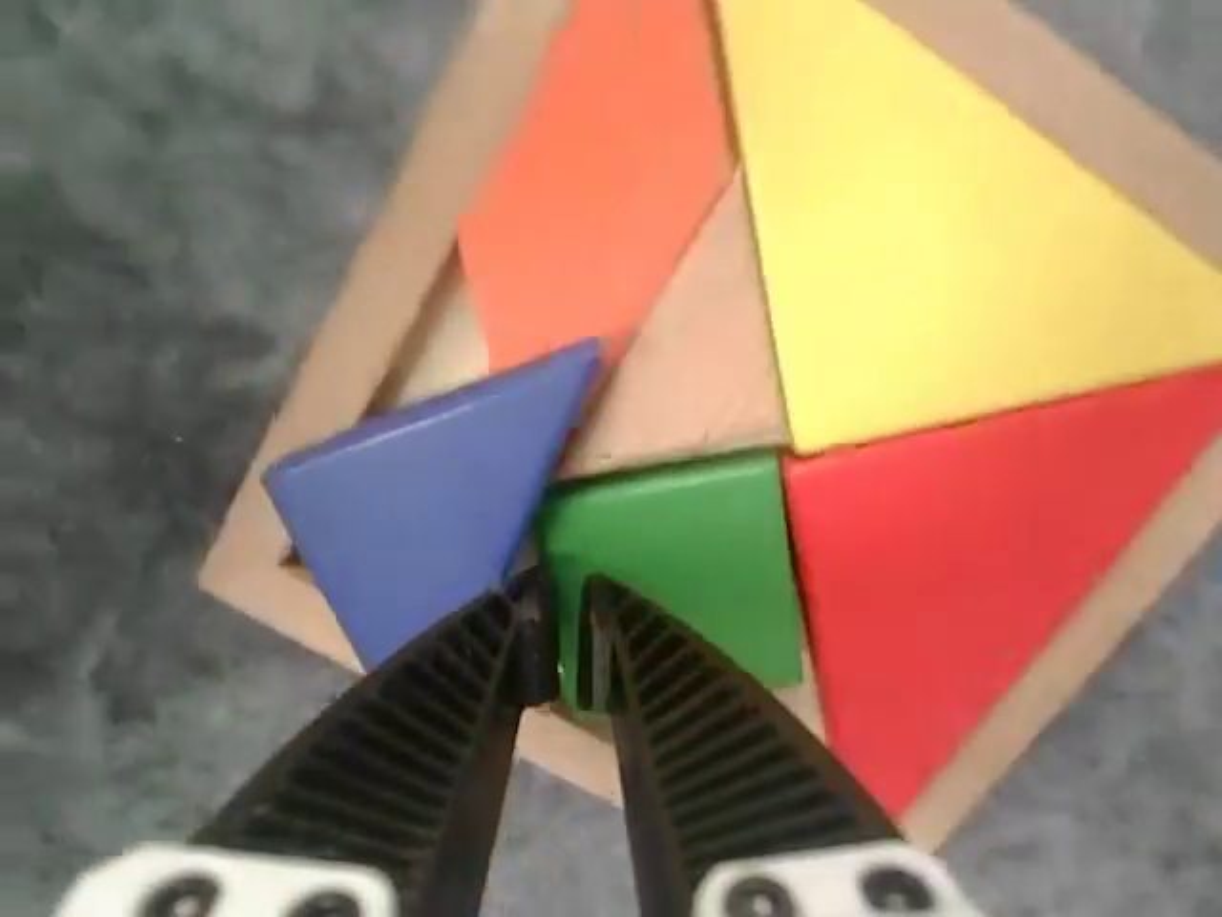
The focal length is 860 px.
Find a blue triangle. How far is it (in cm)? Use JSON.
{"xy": [422, 505], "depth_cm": 10.9}
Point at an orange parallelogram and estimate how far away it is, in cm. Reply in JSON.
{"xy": [602, 172], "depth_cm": 11.1}
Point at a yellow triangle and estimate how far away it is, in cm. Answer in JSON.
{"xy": [917, 230], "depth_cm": 11.0}
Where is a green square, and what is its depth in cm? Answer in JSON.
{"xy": [688, 545], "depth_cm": 11.8}
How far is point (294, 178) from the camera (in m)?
0.116
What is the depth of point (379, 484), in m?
0.108
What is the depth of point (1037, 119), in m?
0.107
